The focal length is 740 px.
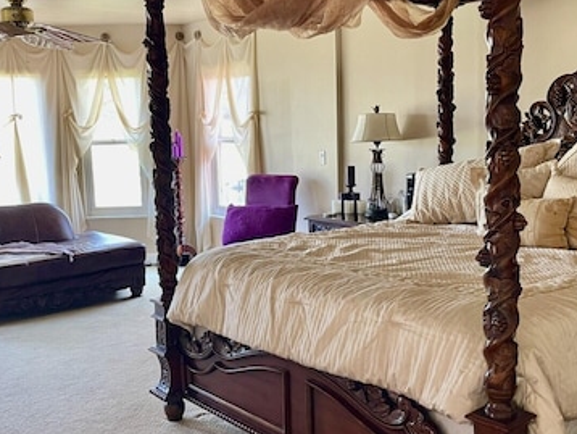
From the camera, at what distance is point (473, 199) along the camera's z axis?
4382 mm

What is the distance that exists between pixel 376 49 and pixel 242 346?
3.17 m

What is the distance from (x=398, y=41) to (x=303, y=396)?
11.0 ft

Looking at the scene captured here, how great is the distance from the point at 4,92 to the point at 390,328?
591cm

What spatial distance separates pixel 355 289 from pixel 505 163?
2.88 ft

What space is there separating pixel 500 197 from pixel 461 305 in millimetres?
504

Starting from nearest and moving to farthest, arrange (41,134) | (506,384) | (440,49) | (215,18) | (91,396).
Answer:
(506,384) < (215,18) < (91,396) < (440,49) < (41,134)

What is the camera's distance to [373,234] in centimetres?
408

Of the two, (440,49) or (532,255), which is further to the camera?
(440,49)

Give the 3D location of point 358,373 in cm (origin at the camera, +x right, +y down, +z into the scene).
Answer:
(26, 57, 269)

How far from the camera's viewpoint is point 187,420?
3.84m

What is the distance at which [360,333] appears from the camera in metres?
2.70

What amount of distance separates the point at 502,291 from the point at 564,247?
1567 millimetres

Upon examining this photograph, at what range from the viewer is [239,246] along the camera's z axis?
12.2 feet

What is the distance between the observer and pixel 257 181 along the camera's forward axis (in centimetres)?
644

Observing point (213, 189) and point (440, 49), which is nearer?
point (440, 49)

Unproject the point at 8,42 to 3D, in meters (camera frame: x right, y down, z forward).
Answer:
(-2.70, -1.68, 7.26)

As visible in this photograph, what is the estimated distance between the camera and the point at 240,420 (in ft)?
11.3

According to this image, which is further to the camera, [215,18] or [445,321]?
[215,18]

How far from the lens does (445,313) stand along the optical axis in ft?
8.26

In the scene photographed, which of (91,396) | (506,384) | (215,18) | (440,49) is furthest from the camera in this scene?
(440,49)

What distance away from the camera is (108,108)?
306 inches

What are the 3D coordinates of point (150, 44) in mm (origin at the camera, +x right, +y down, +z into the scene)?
(-682, -854, 3710)
